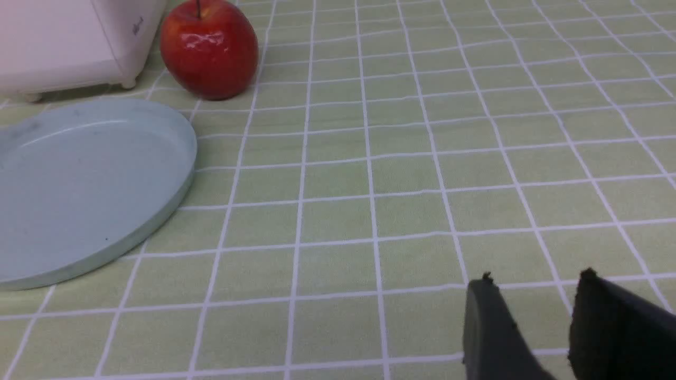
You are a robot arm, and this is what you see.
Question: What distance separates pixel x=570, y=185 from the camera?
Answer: It's about 306 mm away.

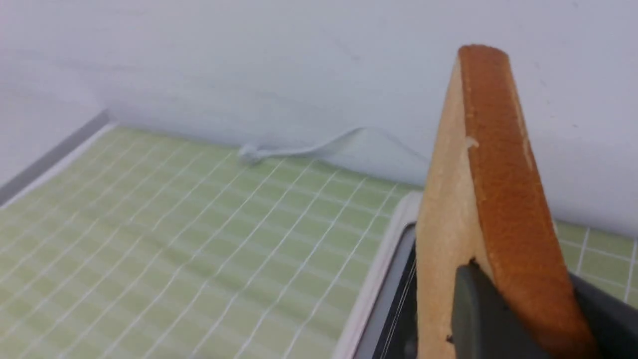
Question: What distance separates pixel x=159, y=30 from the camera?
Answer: It's about 633 mm away.

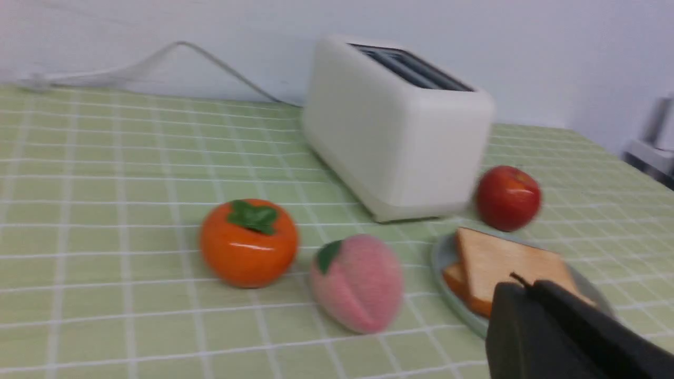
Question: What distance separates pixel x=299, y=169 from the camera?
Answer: It's about 605 mm away.

